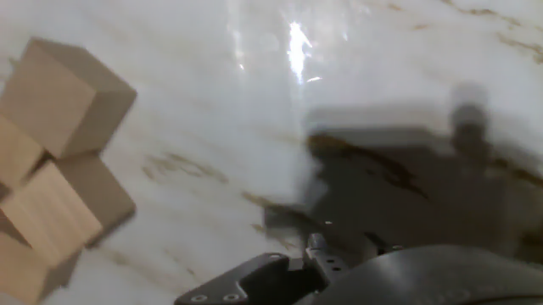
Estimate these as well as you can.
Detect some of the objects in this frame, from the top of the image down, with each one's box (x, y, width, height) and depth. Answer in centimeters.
1. wooden block: [0, 38, 137, 120]; 27.0 cm
2. wooden block: [0, 115, 48, 74]; 29.2 cm
3. wooden block: [56, 153, 80, 81]; 30.8 cm
4. wooden block: [0, 161, 103, 102]; 28.9 cm
5. wooden block: [0, 233, 81, 71]; 30.9 cm

